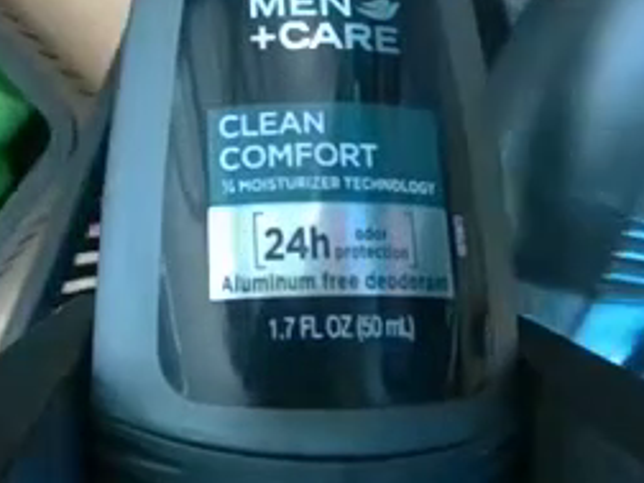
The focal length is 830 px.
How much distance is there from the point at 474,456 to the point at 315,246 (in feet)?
0.081

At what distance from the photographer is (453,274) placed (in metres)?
0.081

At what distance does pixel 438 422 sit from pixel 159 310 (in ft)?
0.090

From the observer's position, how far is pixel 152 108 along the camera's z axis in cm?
8.1

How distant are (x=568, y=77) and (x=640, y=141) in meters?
0.012

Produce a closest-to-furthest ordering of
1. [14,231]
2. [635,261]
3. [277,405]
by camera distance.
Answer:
[277,405], [635,261], [14,231]

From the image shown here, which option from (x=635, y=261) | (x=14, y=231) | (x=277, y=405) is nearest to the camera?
(x=277, y=405)

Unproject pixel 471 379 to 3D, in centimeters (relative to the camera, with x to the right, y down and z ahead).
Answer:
(1.4, 1.3, 8.1)

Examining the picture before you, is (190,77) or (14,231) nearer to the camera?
(190,77)

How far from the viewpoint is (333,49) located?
0.260 ft

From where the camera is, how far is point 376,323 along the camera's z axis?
0.251 feet

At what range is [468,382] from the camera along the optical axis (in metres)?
0.081

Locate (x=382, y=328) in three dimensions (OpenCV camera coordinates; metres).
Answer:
(0.005, 0.008, 0.077)

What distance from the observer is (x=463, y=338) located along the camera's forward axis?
81 mm

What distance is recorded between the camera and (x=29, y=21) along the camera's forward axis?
0.210m

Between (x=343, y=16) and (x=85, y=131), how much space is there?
0.086 metres

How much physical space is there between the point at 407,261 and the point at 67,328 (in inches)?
1.57

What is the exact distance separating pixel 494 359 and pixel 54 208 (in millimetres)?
102

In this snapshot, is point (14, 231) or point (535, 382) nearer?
point (535, 382)

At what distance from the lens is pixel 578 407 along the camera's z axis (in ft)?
0.266

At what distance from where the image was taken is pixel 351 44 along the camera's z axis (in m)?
0.080

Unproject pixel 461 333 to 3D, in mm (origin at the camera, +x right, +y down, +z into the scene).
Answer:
(13, 8, 81)

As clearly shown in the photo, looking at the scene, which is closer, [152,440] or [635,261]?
[152,440]
